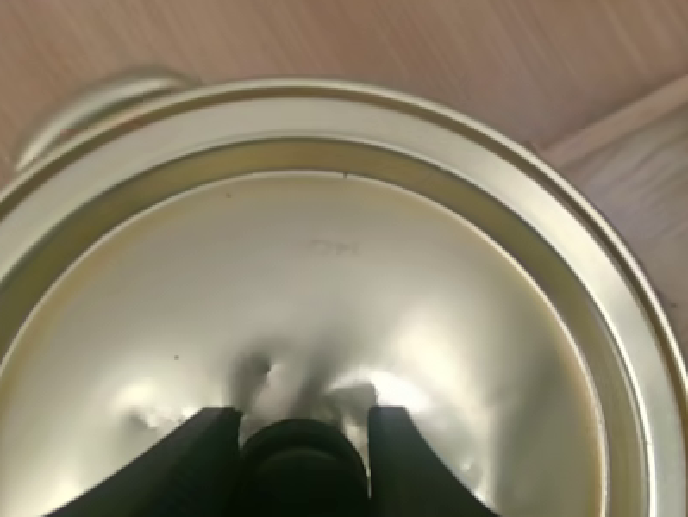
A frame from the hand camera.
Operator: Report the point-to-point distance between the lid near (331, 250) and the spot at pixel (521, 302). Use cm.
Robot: 4.5
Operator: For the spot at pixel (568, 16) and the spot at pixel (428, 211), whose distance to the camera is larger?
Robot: spot at pixel (568, 16)
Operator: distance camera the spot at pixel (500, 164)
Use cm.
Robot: 15.2
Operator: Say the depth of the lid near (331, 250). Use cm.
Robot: 15.2
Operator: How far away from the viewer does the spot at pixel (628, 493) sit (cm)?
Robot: 15.2
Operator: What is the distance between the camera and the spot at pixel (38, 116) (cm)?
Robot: 23.9
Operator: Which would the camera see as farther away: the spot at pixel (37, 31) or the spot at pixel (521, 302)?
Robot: spot at pixel (37, 31)
